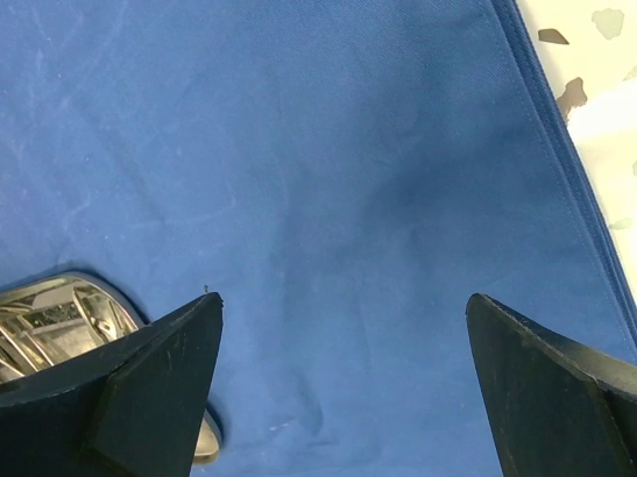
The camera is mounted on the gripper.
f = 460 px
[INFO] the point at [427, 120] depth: 17.5 centimeters
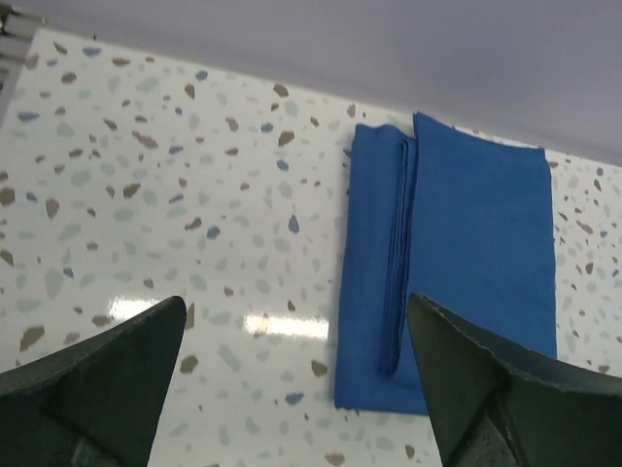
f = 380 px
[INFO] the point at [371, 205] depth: 42.4 centimeters
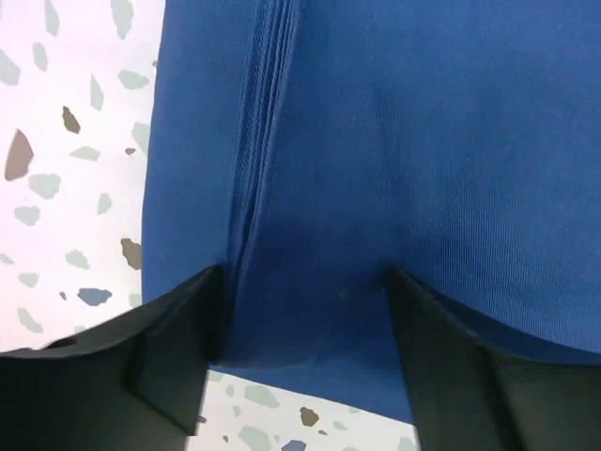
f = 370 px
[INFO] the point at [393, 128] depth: 13.8 centimeters
